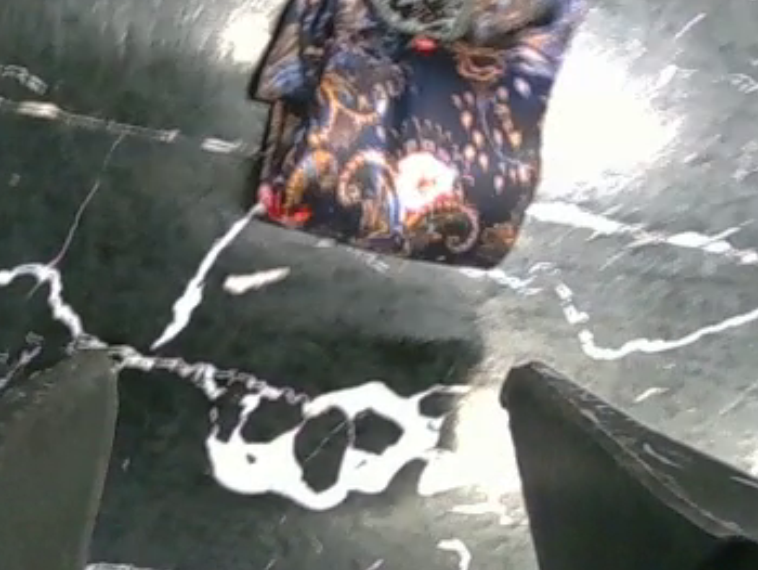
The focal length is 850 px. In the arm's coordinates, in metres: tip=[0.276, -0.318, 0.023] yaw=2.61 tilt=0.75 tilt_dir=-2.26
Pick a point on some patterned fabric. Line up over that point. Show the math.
Patterned fabric: pixel (403, 139)
Spot straight below the gripper: (305, 369)
Gap right in the image ≈ 0.012 m
Gap up in the image ≈ 0.042 m
Image right, in the arm's axes = (cos(yaw), sin(yaw)) = (cos(2.61), sin(2.61)) = (-0.862, 0.507)
Image up, in the arm's axes = (-sin(yaw), cos(yaw)) = (-0.507, -0.862)
Move = gap right × image right + gap up × image up = 0.012 × (-0.862, 0.507) + 0.042 × (-0.507, -0.862) = (-0.032, -0.030) m
Goal = tip + move = (0.276, -0.318) + (-0.032, -0.030) = (0.244, -0.348) m
Length of the move = √((-0.032)² + (-0.030)²) = 0.044 m
Lined up to begin with (within 0.02 m)? 0.044 ≥ 0.02, so no
